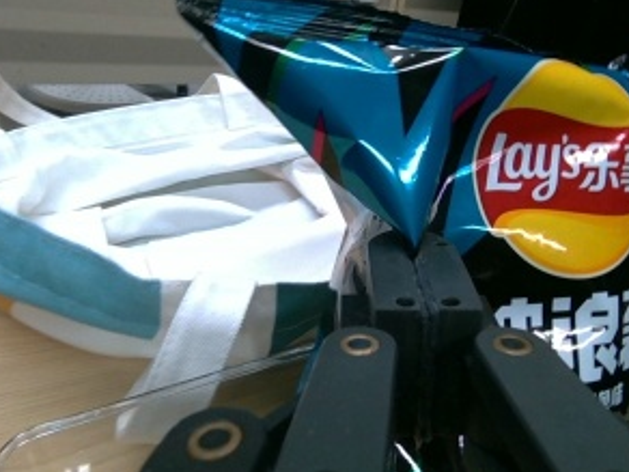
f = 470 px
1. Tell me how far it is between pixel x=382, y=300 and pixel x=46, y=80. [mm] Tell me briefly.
About 1443 mm.
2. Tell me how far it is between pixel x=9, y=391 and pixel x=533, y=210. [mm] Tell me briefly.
About 258 mm.
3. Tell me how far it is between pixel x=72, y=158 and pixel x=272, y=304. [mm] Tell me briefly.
About 212 mm.
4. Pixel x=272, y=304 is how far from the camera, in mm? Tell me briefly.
The camera is 205 mm from pixel x=272, y=304.
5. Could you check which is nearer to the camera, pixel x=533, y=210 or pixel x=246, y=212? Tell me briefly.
Going with pixel x=533, y=210.
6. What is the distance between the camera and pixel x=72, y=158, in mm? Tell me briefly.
335 mm or so.
